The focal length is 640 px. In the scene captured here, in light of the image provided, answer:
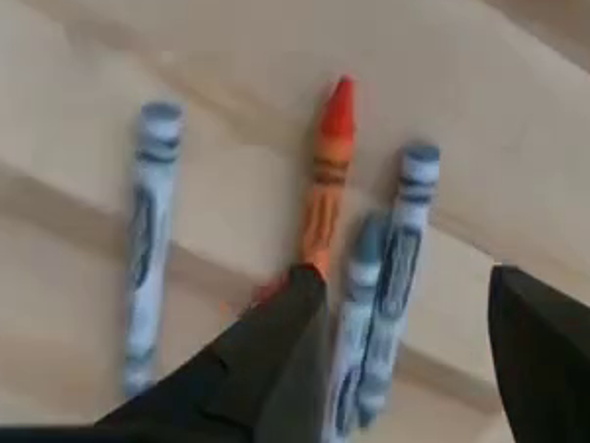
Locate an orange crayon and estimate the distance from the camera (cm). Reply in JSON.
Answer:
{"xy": [328, 175], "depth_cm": 14.8}

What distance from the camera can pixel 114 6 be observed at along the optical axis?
0.134 metres

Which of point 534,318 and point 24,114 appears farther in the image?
point 24,114

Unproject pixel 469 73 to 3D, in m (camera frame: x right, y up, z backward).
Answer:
(0.040, 0.034, -0.140)

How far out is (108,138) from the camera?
0.490 feet

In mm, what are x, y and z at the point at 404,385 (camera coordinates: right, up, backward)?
(33, -48, -189)

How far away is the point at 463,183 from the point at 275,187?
4.6 cm

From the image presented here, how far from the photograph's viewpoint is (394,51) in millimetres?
138

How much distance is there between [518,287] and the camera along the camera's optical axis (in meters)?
0.092

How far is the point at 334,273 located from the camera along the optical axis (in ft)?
0.547

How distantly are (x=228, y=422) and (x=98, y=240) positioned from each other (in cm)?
11.3

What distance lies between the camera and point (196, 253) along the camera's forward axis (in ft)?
0.542

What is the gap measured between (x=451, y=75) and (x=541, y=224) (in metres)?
0.049

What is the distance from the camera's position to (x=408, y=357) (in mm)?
184

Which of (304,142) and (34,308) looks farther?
(34,308)

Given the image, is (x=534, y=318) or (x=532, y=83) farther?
(x=532, y=83)

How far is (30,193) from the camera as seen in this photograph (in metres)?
0.157

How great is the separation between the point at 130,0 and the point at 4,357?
10.6 centimetres
